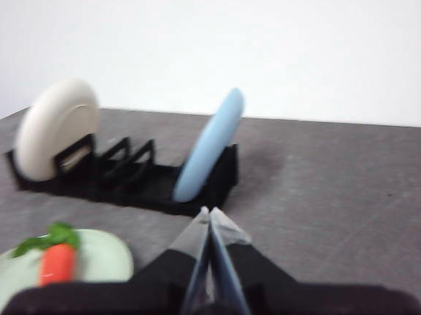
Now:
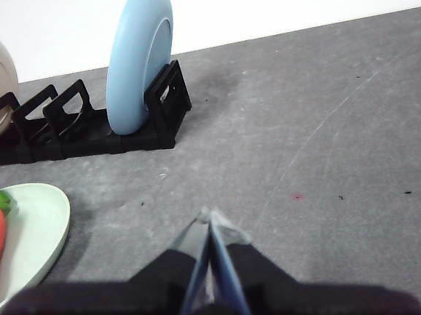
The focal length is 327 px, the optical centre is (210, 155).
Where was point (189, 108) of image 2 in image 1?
[236, 183]
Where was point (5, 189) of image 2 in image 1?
[76, 231]
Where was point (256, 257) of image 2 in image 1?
on the gripper
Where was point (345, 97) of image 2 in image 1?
[375, 214]
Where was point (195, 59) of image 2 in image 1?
[247, 128]
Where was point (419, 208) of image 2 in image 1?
out of view
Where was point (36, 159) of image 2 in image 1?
[101, 200]
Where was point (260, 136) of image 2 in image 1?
[295, 233]
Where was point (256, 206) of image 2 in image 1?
hidden
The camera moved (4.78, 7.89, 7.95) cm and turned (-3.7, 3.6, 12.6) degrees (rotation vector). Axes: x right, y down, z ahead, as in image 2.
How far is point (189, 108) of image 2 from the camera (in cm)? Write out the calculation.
In image 1: (236, 183)
Lens distortion: small
Without the rotation = (236, 183) rotated by (3.7, -3.6, -12.6) degrees = (219, 158)
Disparity in y = 158 - 108 = 50 px
Pixels from centre = 158 - 155 = 3 px
Depth = (focal length * move down - pixels from centre * move ahead) / disparity = (327 * 7.89 - 3 * 7.95) / 50 = (2580.03 - 23.85) / 50 = 2556.18 / 50 = 51.1 cm
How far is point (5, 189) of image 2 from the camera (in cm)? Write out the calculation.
In image 1: (76, 231)
Lens distortion: small
Without the rotation = (76, 231) rotated by (3.7, -3.6, -12.6) degrees = (72, 241)
Disparity in x = 72 - 5 = 67 px
Pixels from centre = 72 - 210 = -138 px
Depth = (focal length * move right - pixels from centre * move ahead) / disparity = (327 * 4.78 - (-138) * 7.95) / 67 = (1563.06 - (-1097.1)) / 67 = 2660.16 / 67 = 39.7 cm
